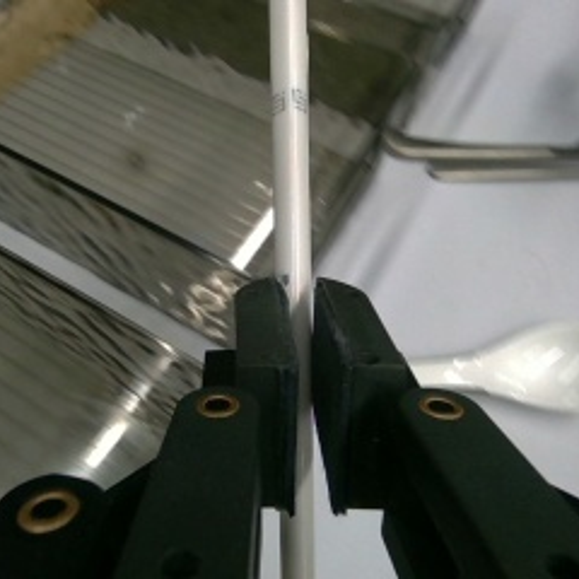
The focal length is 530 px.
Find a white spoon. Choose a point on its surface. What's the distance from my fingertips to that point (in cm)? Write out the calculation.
Where the fingertips would meet: at (295, 324), depth ≈ 11.4 cm
White spoon: at (558, 367), depth ≈ 26.2 cm
Forward = object depth - fingertip depth = 26.2 - 11.4 = 14.8 cm
Right of the fingertips ≈ 14.5 cm
Down from the fingertips ≈ 3.2 cm
Distance = √(forward² + right² + down²) = √(14.8² + 14.5² + 3.2²) = 21.0 cm
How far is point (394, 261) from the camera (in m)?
0.290
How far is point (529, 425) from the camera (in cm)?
24.7
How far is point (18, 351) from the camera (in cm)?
25.2
